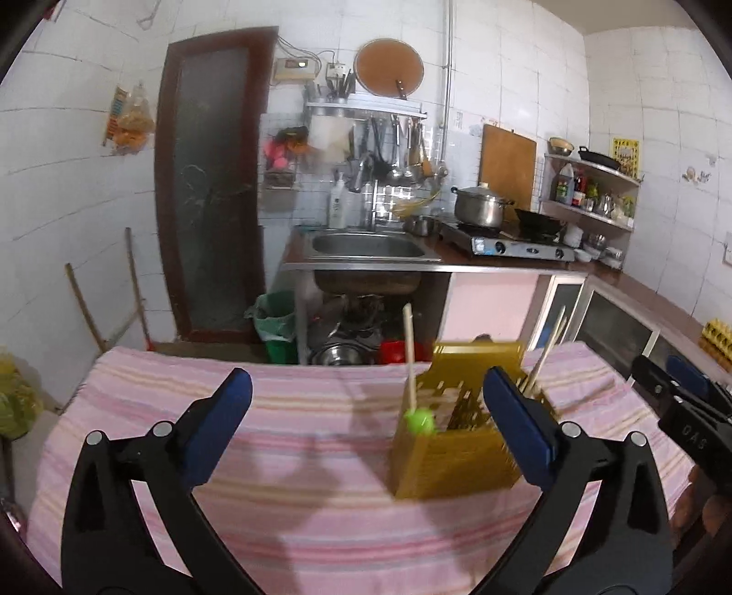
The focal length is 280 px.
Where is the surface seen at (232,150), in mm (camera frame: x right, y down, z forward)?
(-688, -725, 1207)

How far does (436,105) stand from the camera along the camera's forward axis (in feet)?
4.15

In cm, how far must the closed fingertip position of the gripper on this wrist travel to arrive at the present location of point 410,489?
20.5

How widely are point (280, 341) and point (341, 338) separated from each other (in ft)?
1.00

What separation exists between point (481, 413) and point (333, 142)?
1232 millimetres

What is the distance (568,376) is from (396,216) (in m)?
1.18

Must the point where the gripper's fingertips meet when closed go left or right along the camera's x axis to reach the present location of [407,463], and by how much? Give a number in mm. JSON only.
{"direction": "right", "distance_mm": 37}

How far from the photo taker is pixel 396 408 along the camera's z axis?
0.38 m

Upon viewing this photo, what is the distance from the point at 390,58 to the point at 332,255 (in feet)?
3.67

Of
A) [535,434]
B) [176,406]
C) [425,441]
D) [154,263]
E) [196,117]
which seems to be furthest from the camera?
[154,263]

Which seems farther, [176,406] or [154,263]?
[154,263]

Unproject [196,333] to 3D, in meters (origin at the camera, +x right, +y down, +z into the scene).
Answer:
(-1.099, 0.273, 1.591)

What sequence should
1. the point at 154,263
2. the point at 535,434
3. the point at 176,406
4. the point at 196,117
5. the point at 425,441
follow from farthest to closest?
1. the point at 154,263
2. the point at 196,117
3. the point at 176,406
4. the point at 425,441
5. the point at 535,434

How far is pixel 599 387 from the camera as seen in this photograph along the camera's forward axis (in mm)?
391

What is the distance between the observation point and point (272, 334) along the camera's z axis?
1.21m

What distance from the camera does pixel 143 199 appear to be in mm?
1177

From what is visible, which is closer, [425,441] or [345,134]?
[425,441]

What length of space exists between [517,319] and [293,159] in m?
1.39

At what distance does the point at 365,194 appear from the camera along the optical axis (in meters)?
1.36

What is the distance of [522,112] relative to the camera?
1.33 m

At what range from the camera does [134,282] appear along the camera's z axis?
1.31m

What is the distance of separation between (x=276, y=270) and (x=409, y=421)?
1.43m

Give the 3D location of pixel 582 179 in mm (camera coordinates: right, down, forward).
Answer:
(1457, -755, 1375)

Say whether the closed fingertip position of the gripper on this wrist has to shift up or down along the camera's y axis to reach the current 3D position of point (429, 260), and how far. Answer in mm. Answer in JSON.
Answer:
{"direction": "up", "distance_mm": 153}

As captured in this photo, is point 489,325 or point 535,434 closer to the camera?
point 535,434

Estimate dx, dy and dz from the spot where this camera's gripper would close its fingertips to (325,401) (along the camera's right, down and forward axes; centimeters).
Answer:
(-5.8, 12.2, 24.9)

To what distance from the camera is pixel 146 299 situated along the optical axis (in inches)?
55.70
